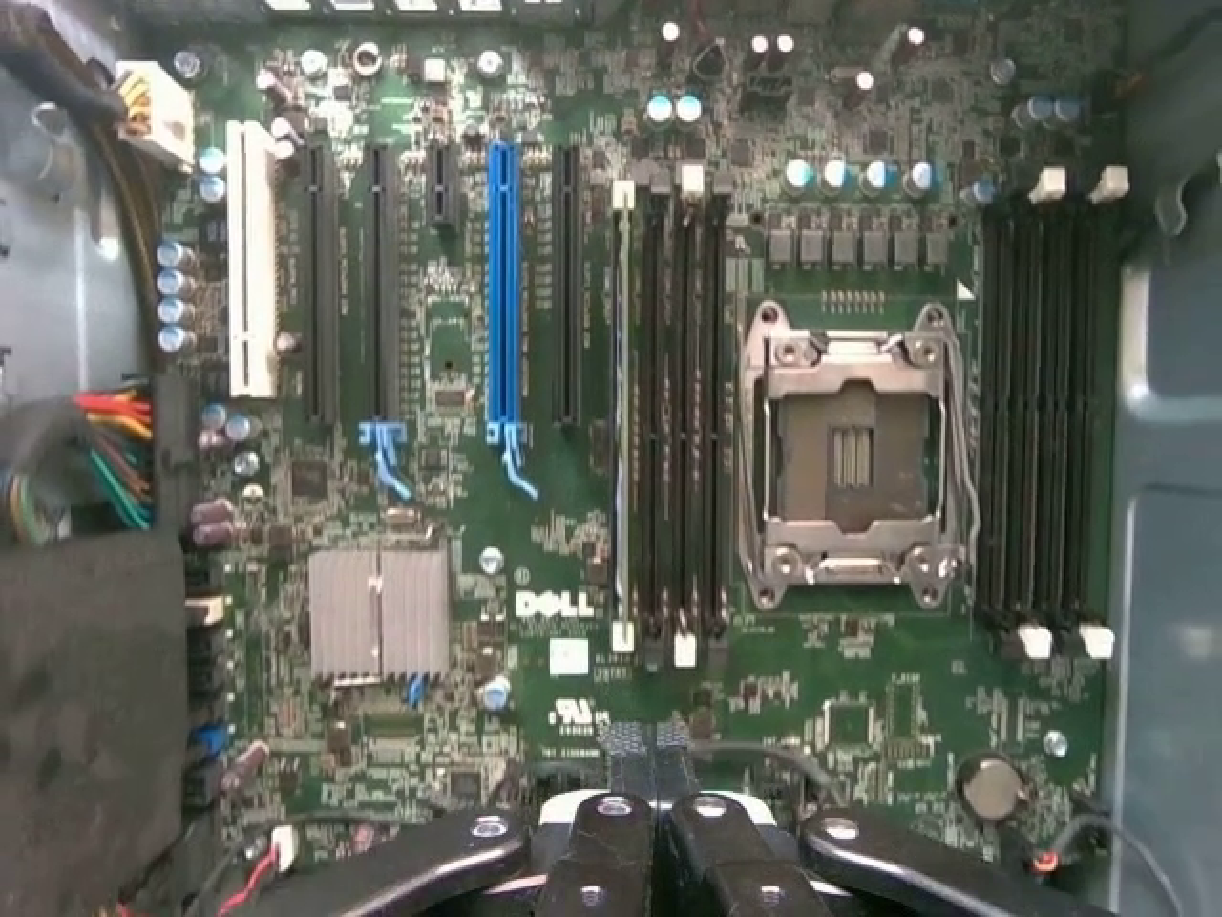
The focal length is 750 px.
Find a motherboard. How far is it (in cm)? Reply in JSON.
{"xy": [652, 362], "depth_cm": 25.0}
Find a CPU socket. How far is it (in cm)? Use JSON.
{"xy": [854, 476], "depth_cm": 25.3}
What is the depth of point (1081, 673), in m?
0.260
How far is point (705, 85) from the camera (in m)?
0.249
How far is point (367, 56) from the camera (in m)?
0.248
